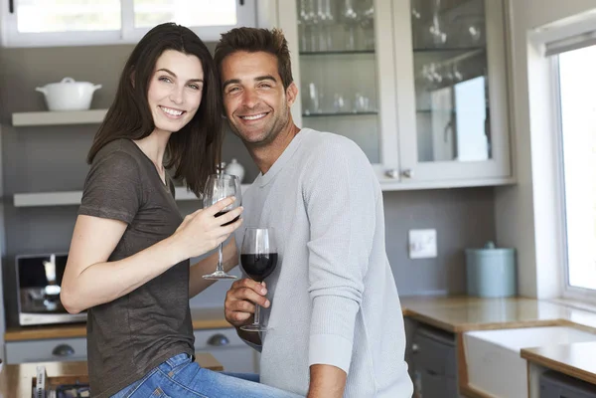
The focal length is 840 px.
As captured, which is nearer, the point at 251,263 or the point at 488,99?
the point at 251,263

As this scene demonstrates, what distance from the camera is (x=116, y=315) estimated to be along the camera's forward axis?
1661mm

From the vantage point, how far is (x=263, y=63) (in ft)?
6.42

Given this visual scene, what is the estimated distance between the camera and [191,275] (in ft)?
6.91

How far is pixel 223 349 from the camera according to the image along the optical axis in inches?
140

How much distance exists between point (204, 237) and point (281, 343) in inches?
12.6

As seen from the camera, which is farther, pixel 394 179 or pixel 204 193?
pixel 394 179

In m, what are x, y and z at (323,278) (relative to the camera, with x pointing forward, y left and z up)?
(1.65, -0.05, -0.16)

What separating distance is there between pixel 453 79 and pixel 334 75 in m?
0.54

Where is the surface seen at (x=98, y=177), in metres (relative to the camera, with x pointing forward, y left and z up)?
(1.62, 0.39, 0.04)

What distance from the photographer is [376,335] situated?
1735mm

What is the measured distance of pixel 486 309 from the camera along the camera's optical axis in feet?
11.3

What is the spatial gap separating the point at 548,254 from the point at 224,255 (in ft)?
6.50

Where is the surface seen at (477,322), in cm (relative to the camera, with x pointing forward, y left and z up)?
(310, -66, -46)

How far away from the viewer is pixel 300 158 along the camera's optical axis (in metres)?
1.83

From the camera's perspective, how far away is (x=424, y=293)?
163 inches

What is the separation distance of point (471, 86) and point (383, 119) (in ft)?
1.45

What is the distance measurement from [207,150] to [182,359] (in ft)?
1.85

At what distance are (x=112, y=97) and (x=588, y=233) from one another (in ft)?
7.26

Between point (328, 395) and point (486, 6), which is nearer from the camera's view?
point (328, 395)

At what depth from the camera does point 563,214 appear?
3.61m
